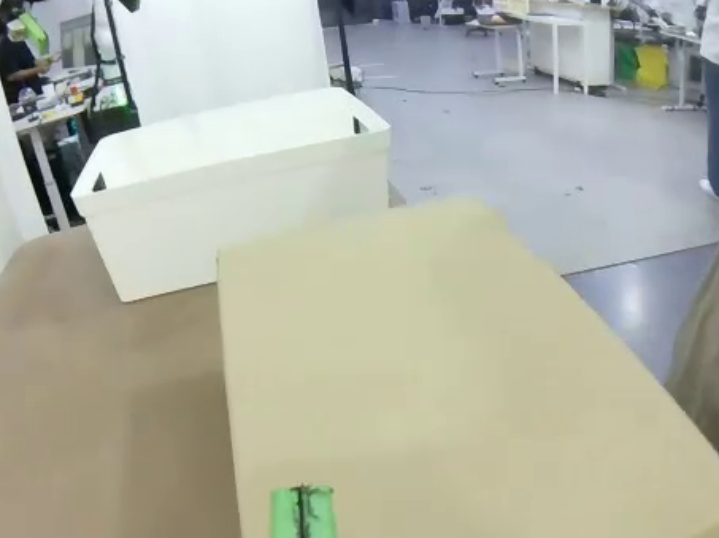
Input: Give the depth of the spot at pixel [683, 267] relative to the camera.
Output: Along the camera's viewing axis, the spot at pixel [683, 267] is 2.4 m out.
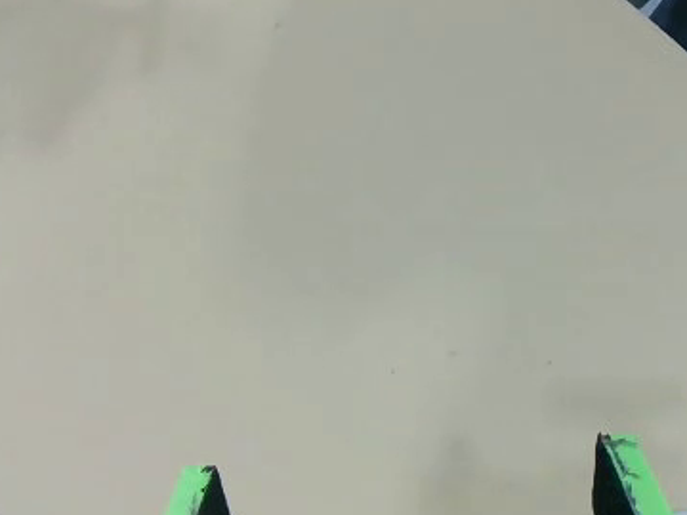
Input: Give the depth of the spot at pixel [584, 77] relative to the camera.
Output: Along the camera's viewing axis, the spot at pixel [584, 77] is 0.4 m out.
